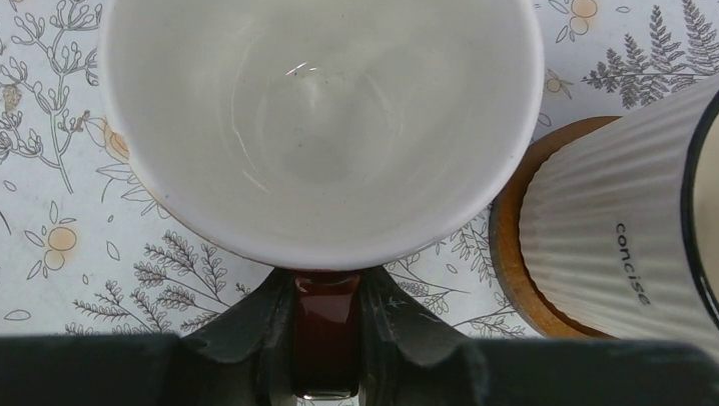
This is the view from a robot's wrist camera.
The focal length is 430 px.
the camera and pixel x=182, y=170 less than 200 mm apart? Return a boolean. true
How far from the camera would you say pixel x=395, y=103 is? approx. 139 mm
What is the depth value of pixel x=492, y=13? approx. 110 mm
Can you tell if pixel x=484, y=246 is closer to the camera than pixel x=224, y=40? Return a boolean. false
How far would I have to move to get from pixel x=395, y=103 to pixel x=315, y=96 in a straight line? approx. 27 mm
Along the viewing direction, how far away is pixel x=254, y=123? approx. 140 mm
